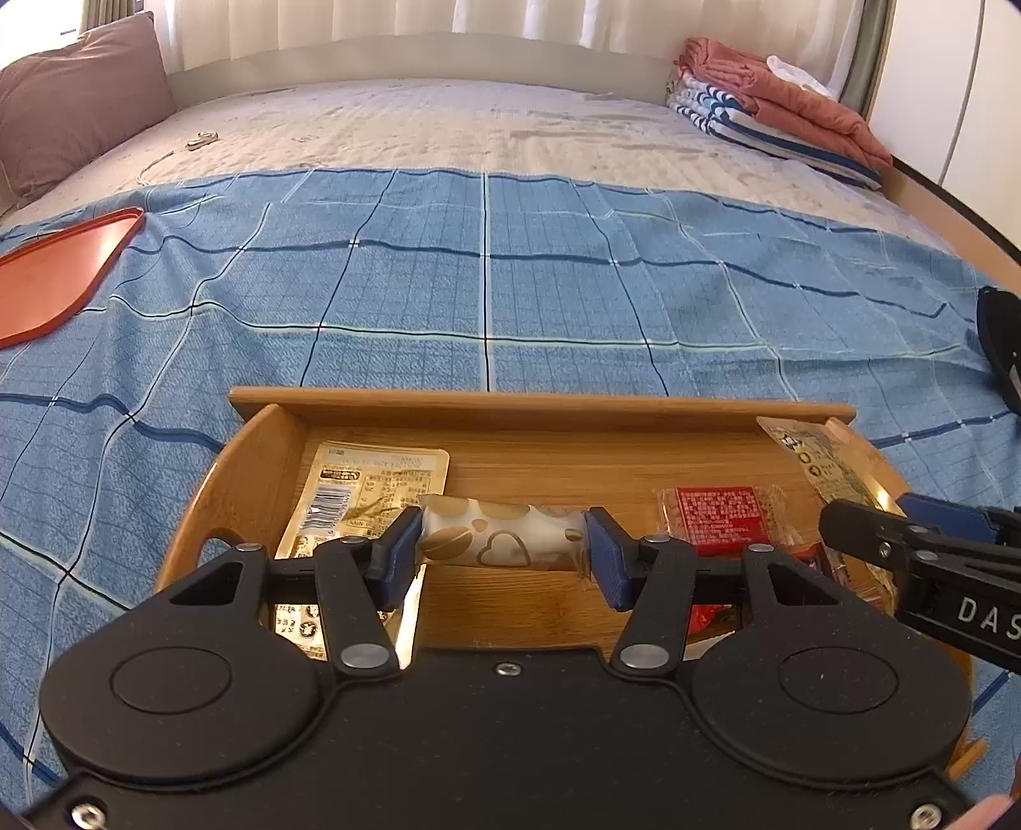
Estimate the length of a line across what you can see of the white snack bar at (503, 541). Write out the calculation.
Actual size ~ 2.0 cm
Edges: (502, 567), (506, 504)
Size in the image = sqrt((506 - 502)**2 + (567 - 504)**2) = 63 px
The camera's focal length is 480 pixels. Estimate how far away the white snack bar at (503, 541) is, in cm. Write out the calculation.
Distance = focal length * actual size / size in the image = 480 * 2.0 / 63 = 15.2 cm
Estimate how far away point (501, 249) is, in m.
0.384
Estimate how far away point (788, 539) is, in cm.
19.9
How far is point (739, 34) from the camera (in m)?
0.991
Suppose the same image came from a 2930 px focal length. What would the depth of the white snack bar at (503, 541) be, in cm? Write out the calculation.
Distance = focal length * actual size / size in the image = 2930 * 2.0 / 63 = 93.0 cm
